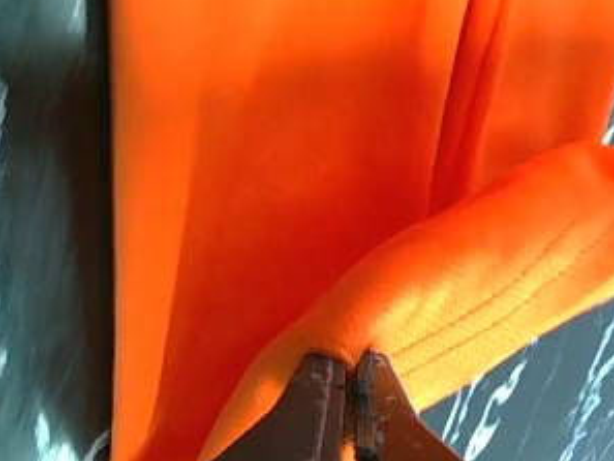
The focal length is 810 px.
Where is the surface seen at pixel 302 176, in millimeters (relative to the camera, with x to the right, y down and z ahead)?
(-1, -14, 217)

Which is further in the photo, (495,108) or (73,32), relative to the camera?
(495,108)

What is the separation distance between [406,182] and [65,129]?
103 mm

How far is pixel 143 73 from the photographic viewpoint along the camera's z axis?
0.177 m

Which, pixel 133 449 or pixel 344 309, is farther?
pixel 133 449

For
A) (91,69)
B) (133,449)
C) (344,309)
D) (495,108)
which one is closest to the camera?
(344,309)

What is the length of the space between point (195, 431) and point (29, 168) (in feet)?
0.294

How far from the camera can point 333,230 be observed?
9.02 inches

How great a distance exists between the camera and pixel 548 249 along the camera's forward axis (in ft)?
0.611

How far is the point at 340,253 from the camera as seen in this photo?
0.233 m

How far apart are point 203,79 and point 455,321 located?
3.11 inches

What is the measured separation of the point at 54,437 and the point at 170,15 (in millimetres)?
113

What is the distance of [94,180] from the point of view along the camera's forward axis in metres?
0.189

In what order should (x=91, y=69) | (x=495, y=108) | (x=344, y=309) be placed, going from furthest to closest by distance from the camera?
(x=495, y=108)
(x=91, y=69)
(x=344, y=309)

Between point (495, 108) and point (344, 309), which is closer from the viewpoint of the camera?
point (344, 309)

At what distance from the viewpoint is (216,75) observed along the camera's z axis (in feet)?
0.620

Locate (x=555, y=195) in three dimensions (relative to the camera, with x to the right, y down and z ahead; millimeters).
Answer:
(61, -9, 195)

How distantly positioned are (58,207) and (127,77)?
3.4 centimetres

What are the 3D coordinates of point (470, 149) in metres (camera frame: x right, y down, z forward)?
(0.051, -0.025, 0.250)

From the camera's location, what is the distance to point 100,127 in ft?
0.605

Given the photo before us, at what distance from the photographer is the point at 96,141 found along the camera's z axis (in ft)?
0.607

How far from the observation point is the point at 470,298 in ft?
0.565

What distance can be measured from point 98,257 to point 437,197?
4.16 inches
